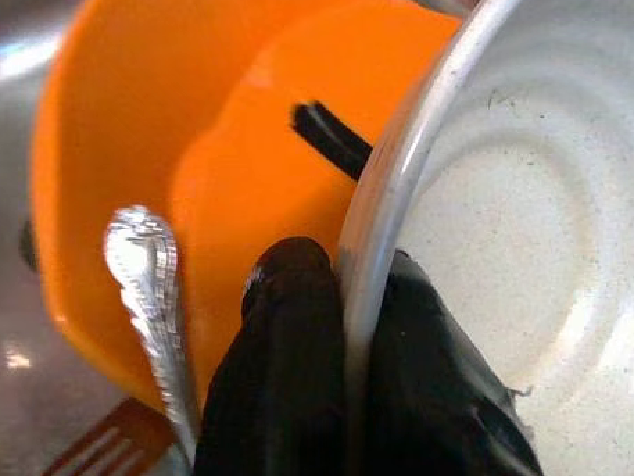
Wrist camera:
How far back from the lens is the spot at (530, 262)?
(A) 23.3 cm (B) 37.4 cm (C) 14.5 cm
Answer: C
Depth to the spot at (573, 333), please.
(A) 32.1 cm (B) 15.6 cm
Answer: B
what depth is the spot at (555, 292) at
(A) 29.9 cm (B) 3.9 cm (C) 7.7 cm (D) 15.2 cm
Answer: D
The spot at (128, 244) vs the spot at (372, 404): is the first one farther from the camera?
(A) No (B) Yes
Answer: B
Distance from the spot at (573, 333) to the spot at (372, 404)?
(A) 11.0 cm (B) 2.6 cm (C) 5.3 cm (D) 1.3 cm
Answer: A
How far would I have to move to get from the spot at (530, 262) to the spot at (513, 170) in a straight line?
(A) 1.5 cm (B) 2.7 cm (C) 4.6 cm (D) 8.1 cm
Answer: B
